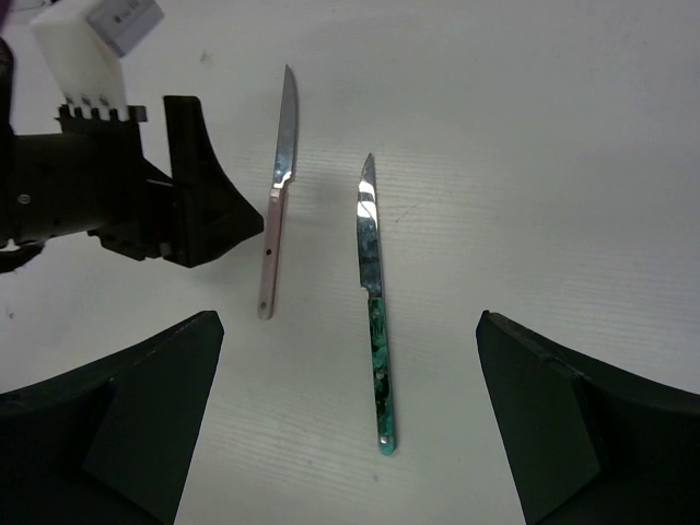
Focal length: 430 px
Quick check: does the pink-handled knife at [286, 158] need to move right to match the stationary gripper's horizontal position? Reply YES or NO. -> YES
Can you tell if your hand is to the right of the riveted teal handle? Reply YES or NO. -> NO
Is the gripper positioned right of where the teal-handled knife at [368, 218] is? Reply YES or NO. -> NO
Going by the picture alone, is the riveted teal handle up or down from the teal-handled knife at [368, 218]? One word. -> down
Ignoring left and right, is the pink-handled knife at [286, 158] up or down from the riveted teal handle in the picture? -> up
